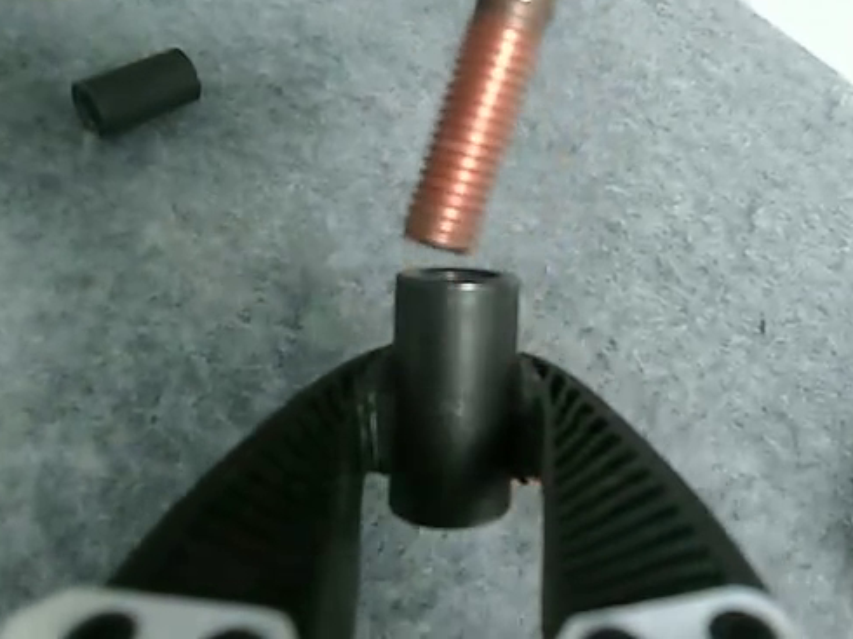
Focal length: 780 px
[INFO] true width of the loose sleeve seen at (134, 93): 19 millimetres
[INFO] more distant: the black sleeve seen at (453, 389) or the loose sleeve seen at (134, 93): the loose sleeve
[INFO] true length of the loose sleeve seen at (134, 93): 36 millimetres
